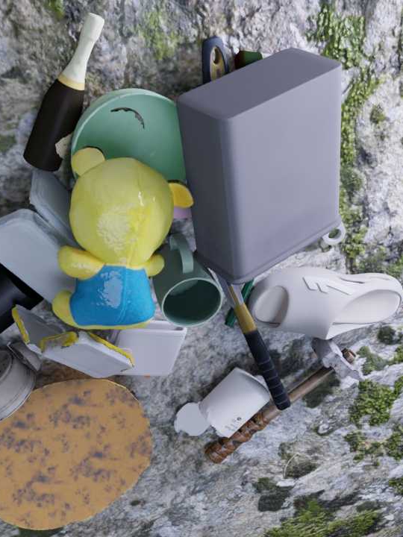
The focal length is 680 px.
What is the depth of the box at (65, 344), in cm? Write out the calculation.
Edge pixels: (12, 316), (132, 365)
True size ≈ 17.1 cm
Apparent size = √((132 - 12)² + (365 - 316)²) = 130 px
Depth = focal length × true size / apparent size = 680 × 17.1 / 130 = 89.4 cm
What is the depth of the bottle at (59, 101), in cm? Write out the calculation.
Edge pixels: (98, 14), (36, 168)
True size ≈ 19.0 cm
Apparent size = √((98 - 36)² + (168 - 14)²) = 166 px
Depth = focal length × true size / apparent size = 680 × 19.0 / 166 = 77.8 cm
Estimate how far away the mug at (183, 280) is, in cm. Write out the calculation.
Edge pixels: (159, 249), (211, 318)
True size ≈ 11.7 cm
Apparent size = √((211 - 159)² + (318 - 249)²) = 86 px
Depth = focal length × true size / apparent size = 680 × 11.7 / 86 = 92.5 cm
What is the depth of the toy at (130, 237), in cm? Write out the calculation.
Edge pixels: (136, 159), (109, 329)
True size ≈ 20.0 cm
Apparent size = √((136 - 109)² + (329 - 159)²) = 172 px
Depth = focal length × true size / apparent size = 680 × 20.0 / 172 = 79.1 cm
